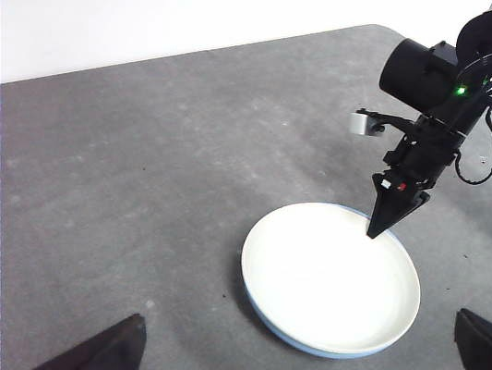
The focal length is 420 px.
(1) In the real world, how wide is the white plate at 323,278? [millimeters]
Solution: About 208 mm across.
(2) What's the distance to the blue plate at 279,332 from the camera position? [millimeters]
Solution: The depth is 430 mm.
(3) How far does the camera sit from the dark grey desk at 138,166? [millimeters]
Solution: Depth: 599 mm.
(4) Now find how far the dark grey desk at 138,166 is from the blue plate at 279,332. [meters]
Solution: Around 0.331 m.
